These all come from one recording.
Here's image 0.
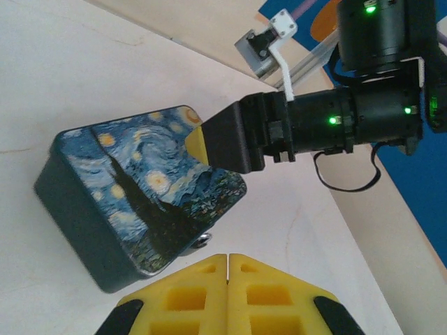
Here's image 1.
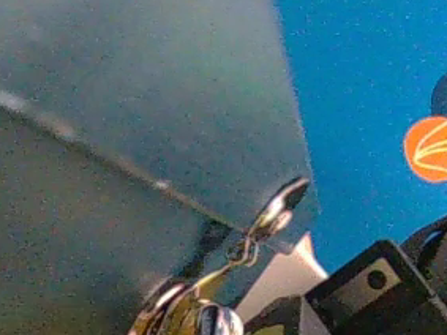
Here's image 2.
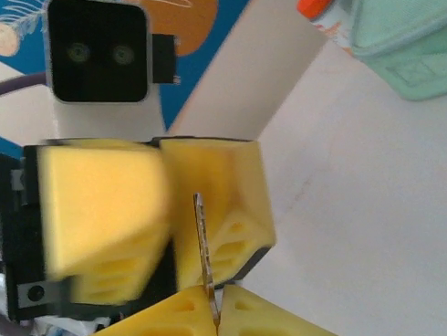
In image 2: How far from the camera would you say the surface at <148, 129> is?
Its depth is about 17.0 cm.
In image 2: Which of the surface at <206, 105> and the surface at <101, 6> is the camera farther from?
The farther one is the surface at <206, 105>.
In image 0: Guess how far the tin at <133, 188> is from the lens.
Estimated at 22.2 cm.
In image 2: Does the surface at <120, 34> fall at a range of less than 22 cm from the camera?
yes
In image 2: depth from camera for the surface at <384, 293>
Roughly 30.6 cm.
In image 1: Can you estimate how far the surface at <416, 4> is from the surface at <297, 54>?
approx 11.7 cm
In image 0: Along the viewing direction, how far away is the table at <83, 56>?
35.9 cm, roughly.
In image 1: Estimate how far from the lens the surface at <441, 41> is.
It's roughly 57.9 cm from the lens.
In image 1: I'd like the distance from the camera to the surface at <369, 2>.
It's about 57.9 cm away.
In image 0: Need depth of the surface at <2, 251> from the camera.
It's roughly 20.4 cm from the lens.
